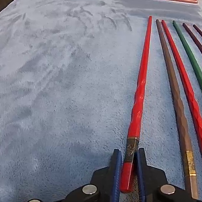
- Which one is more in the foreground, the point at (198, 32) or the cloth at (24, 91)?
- The cloth at (24, 91).
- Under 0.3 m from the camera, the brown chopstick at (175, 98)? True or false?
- True.
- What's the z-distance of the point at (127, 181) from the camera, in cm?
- About 11.3 cm.
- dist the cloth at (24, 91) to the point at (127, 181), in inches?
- About 4.7 in.
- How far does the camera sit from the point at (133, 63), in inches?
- About 7.3 in.
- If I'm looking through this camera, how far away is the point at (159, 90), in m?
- About 0.163 m.
